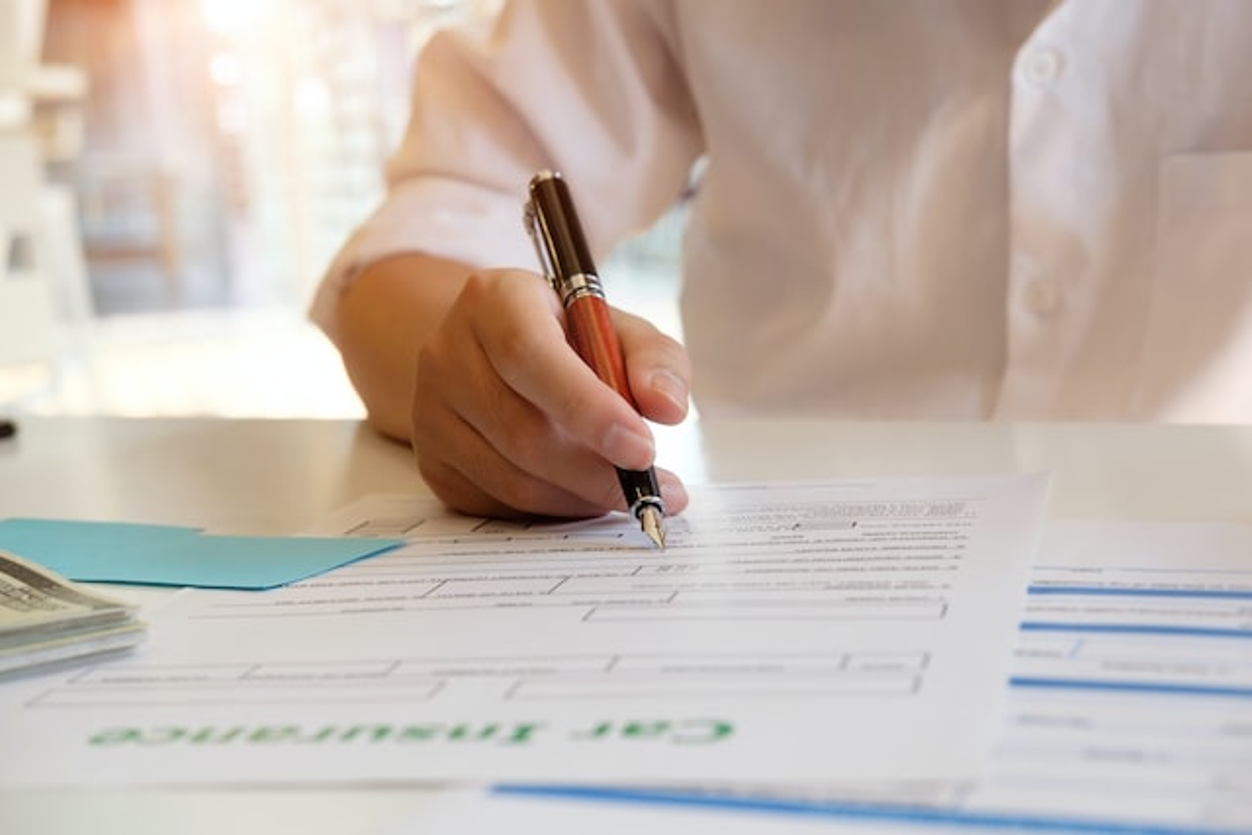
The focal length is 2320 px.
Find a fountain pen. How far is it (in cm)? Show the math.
Pixel: (589, 323)
Edges: (538, 175), (664, 546)
Apparent size = sqrt((664 - 538)^2 + (546 - 175)^2) = 392 px
Real size: about 13.1 cm
Depth = focal length * real size / apparent size = 2320 * 13.1 / 392 = 77.5 cm
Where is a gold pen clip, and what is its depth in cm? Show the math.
Pixel: (540, 241)
Edges: (527, 200), (556, 290)
Apparent size = sqrt((556 - 527)^2 + (290 - 200)^2) = 95 px
Real size: about 3.3 cm
Depth = focal length * real size / apparent size = 2320 * 3.3 / 95 = 80.6 cm
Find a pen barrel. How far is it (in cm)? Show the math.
Pixel: (597, 341)
Edges: (576, 296), (632, 405)
Apparent size = sqrt((632 - 576)^2 + (405 - 296)^2) = 123 px
Real size: about 4.0 cm
Depth = focal length * real size / apparent size = 2320 * 4.0 / 123 = 75.4 cm
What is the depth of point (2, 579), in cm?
67.4
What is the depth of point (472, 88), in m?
1.111
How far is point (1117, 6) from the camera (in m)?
0.977
